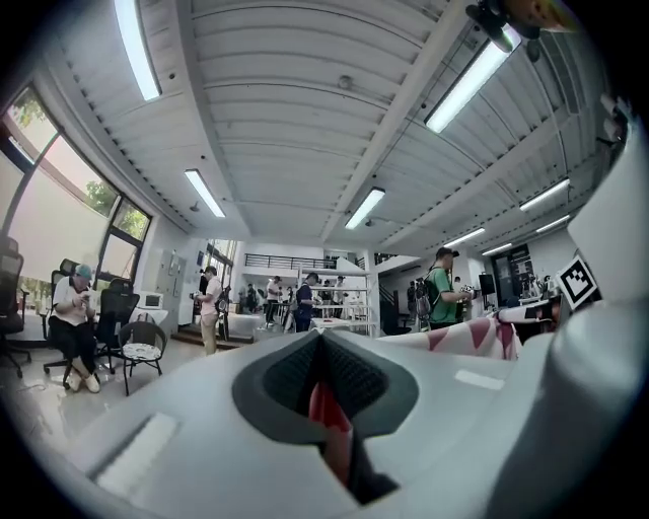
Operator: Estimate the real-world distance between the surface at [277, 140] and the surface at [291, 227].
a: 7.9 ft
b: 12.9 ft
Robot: a
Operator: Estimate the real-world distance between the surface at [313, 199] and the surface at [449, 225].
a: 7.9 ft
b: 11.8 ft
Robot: b
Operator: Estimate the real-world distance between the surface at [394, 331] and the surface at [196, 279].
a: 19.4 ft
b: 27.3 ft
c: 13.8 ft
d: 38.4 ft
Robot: a
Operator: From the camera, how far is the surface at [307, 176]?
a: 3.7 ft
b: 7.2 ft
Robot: b
